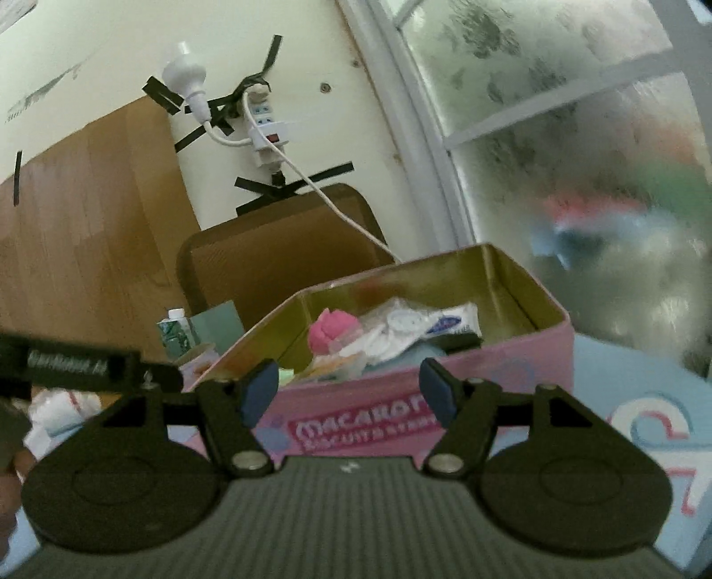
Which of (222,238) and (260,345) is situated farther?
(222,238)

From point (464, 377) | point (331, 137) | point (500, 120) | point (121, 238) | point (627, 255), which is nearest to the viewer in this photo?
point (464, 377)

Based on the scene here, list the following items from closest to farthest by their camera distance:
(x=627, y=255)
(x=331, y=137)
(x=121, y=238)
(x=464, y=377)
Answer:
(x=464, y=377) → (x=627, y=255) → (x=121, y=238) → (x=331, y=137)

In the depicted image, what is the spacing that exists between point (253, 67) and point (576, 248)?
649 millimetres

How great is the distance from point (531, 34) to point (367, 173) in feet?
1.32

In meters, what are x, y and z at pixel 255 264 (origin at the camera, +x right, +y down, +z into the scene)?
(-0.163, -0.040, 0.547)

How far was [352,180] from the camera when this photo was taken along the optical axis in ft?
1.99

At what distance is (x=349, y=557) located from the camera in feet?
0.11

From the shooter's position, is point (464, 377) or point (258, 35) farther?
point (258, 35)

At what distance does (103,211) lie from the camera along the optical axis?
0.47 m

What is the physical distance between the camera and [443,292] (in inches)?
18.41

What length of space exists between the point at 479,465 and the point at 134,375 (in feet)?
0.39

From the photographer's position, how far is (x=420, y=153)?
0.59 metres

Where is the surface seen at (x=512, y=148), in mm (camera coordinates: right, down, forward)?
(231, -200, 406)

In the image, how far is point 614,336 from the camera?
0.34 m

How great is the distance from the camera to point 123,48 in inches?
17.73

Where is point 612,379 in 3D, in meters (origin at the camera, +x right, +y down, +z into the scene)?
(0.193, 0.068, 0.182)

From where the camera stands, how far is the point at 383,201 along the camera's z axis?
62.7 cm

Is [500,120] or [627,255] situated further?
[500,120]

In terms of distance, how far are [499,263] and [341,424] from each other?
310mm

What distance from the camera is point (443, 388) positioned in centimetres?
10.1

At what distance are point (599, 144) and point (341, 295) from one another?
0.41m

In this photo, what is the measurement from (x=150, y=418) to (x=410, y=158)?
62.6 centimetres
